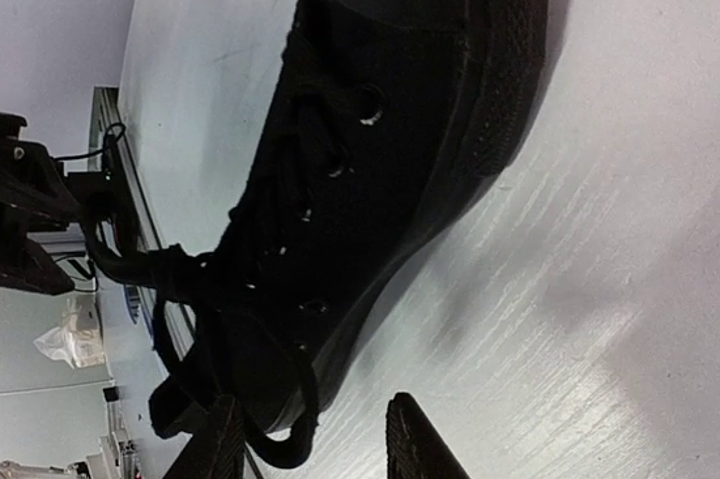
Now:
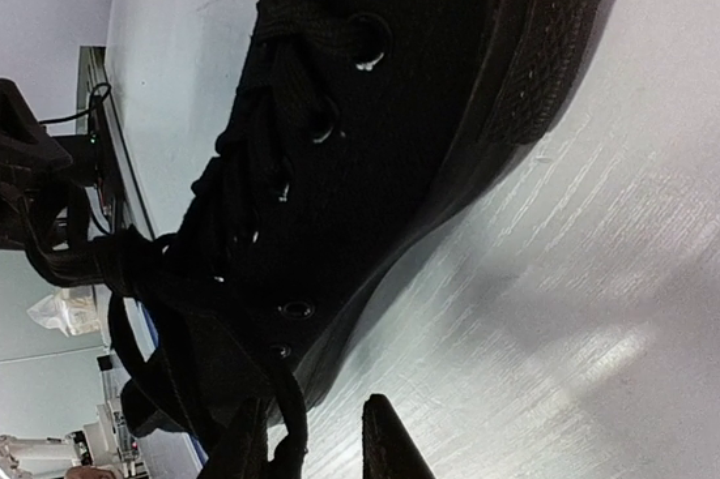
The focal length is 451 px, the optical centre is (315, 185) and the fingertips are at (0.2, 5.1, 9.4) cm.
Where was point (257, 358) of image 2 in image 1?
[283, 346]
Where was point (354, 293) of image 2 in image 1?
[361, 294]
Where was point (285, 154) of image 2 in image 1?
[308, 185]
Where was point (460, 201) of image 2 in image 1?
[442, 221]
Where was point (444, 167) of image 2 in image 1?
[426, 194]
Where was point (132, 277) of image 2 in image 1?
[180, 283]
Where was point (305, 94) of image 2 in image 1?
[323, 141]
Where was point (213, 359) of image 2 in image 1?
[244, 353]
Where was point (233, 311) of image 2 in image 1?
[264, 309]
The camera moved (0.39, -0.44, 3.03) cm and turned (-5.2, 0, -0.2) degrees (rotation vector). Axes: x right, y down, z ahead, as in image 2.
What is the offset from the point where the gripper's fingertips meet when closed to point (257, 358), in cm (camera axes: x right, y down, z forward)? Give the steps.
Same point in image 1: (283, 346)
Lens distortion: small
With the camera's turn undone = (283, 346) rotated by (5.2, 0, 0.2) degrees = (283, 301)
Shift in y = 301 − 358 = -57 px
Pixels from centre = 301 − 185 = 116 px
Depth = (focal length × move down − pixels from centre × move ahead) ÷ shift = (451 × (-0.44) − 116 × 3.03) ÷ (-57) = (-198.44 − 351.48) ÷ (-57) = -549.92 ÷ (-57) = 9.6 cm
Right of the camera ≈ -1.3 cm
Down from the camera ≈ 3.9 cm
From the fingertips = (right, down, depth) − fingertips = (-1.3, 3.9, 9.6) − (0.2, 5.1, 9.4) = (-1.5, -1.2, 0.2) cm
Is that point where the fingertips would close? maybe
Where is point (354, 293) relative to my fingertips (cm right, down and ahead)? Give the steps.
Same point in image 1: (361, 294)
Lens distortion: small
With the camera's turn undone = (361, 294) rotated by (5.2, 0, 0.2) degrees = (360, 252)
Shift in y = 252 − 293 = -41 px
Pixels from centre = 252 − 185 = 67 px
Depth = (focal length × move down − pixels from centre × move ahead) ÷ shift = (451 × (-0.44) − 67 × 3.03) ÷ (-41) = (-198.44 − 203.01) ÷ (-41) = -401.45 ÷ (-41) = 9.8 cm
Right of the camera = (x − centre x) × depth ÷ focal length = (354 − 315) × 9.8 ÷ 451 = 0.8 cm
Down from the camera = (y − centre y) × depth ÷ focal length = (293 − 185) × 9.8 ÷ 451 = 2.3 cm
From the fingertips = (right, down, depth) − fingertips = (0.8, 2.3, 9.8) − (0.2, 5.1, 9.4) = (0.6, -2.8, 0.4) cm
Is that point where the fingertips would close? no
